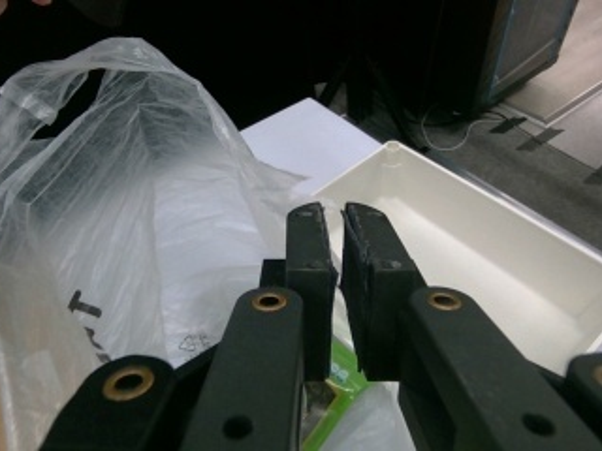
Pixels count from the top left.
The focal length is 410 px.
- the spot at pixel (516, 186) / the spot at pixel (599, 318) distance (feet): 4
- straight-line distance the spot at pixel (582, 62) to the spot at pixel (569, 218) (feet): 3
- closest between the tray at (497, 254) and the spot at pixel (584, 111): tray at (497, 254)
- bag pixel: (102, 188)
